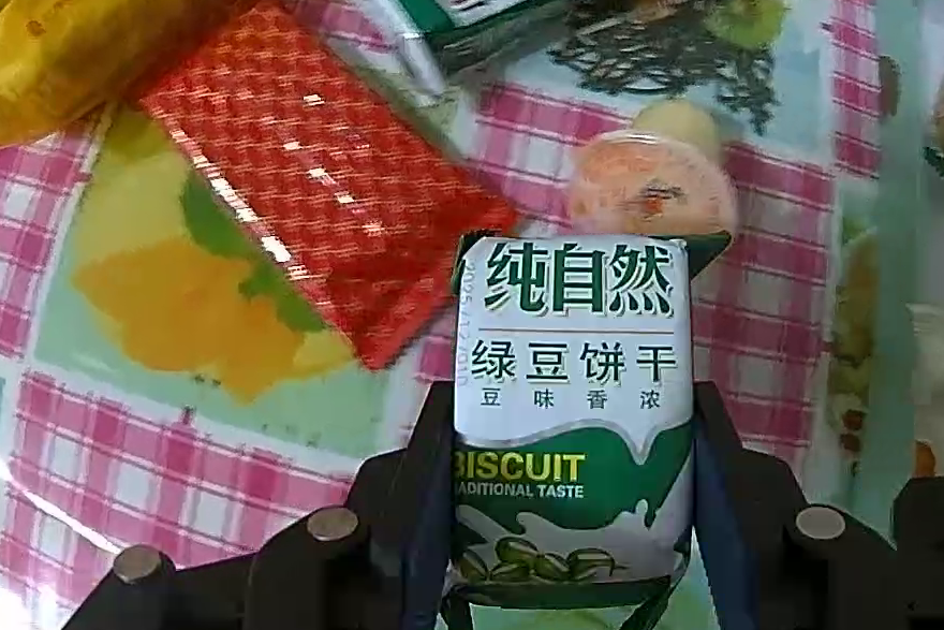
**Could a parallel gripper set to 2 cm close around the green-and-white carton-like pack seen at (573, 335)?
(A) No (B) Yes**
A

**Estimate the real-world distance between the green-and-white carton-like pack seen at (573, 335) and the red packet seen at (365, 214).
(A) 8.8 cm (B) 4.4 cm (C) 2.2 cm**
A

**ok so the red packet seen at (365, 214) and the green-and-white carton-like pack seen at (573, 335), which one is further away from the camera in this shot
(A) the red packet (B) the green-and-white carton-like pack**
A

